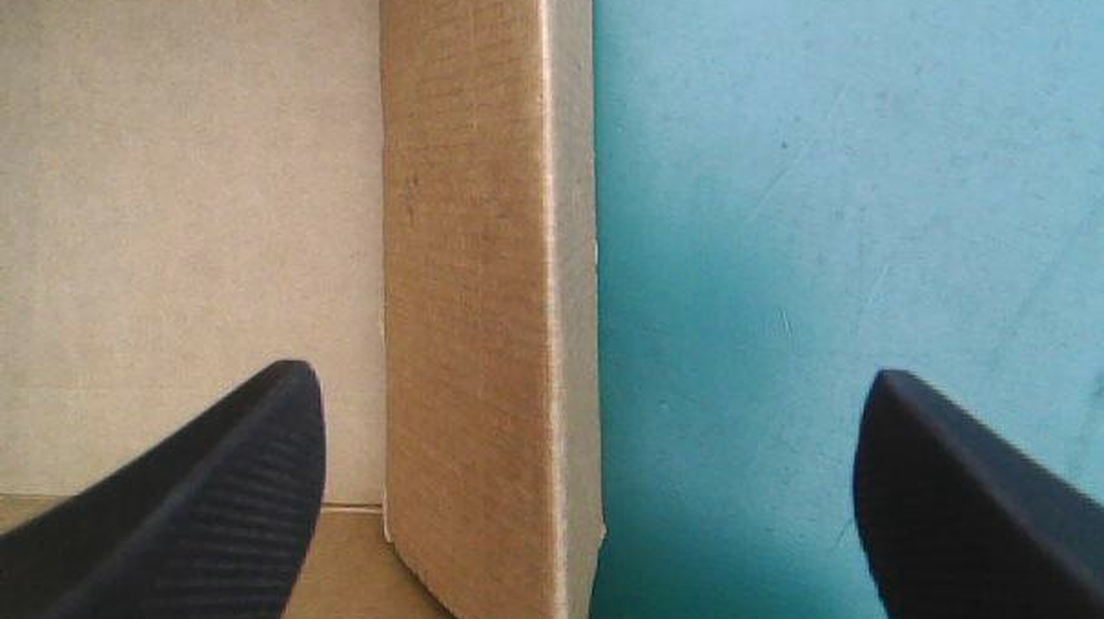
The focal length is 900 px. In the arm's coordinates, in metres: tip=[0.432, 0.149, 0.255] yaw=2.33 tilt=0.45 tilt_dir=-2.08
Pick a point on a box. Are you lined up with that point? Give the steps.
Box: at (297, 24)
Going straight down, the gripper lands at: (657, 328)
Offset right in the image ≈ -0.122 m
Offset up in the image ≈ 0.099 m
Image right, in the arm's axes = (cos(yaw), sin(yaw)) = (cos(2.33), sin(2.33)) = (-0.688, 0.725)
Image up, in the arm's axes = (-sin(yaw), cos(yaw)) = (-0.725, -0.688)
Move = offset right * image right + offset up * image up = -0.122 * (-0.688, 0.725) + 0.099 * (-0.725, -0.688) = (0.012, -0.157) m
Target = tip + move = (0.432, 0.149) + (0.012, -0.157) = (0.444, -0.008) m
Distance to move = sqrt(0.012^2 + (-0.157)^2) = 0.157 m
Lined up (within 0.02 m)? 0.157 >= 0.02, so no
